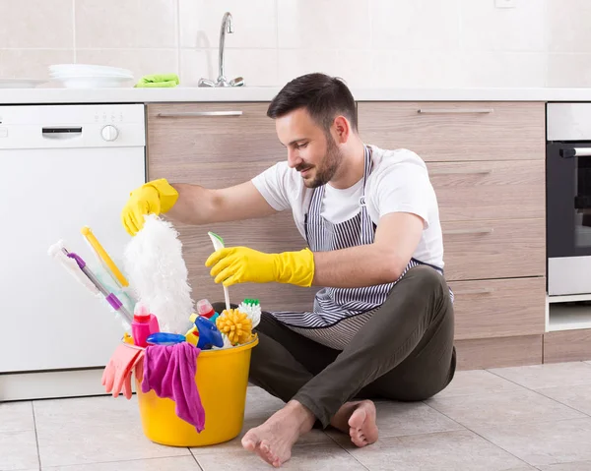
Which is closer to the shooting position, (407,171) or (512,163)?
(407,171)

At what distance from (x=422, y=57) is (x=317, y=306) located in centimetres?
130

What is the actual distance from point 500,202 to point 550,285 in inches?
12.8

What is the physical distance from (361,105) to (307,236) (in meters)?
0.46

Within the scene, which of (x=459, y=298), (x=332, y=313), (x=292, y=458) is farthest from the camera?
(x=459, y=298)

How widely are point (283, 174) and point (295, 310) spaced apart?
45 centimetres

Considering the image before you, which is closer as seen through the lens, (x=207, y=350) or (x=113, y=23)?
(x=207, y=350)

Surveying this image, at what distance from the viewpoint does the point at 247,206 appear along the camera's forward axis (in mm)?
2367

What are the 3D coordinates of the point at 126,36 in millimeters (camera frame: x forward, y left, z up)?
(2939, 592, 697)

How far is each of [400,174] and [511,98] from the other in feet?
2.45

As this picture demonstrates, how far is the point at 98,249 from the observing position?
6.64 ft

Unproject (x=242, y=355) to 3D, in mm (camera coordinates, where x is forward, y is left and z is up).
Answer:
(1897, 119, -272)

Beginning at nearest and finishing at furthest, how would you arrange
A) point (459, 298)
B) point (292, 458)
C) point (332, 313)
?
point (292, 458), point (332, 313), point (459, 298)

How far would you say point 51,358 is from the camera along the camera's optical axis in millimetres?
2369

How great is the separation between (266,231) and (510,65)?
140 cm

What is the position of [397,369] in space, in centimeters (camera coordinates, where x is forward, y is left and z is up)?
(215, -26, -34)

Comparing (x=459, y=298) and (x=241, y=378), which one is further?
(x=459, y=298)

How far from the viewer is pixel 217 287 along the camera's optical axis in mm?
2463

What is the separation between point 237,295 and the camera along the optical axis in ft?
8.18

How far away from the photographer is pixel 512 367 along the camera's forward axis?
270 centimetres

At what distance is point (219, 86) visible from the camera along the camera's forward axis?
9.44 feet

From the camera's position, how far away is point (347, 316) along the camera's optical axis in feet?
7.03

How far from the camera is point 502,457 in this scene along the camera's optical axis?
1812 mm
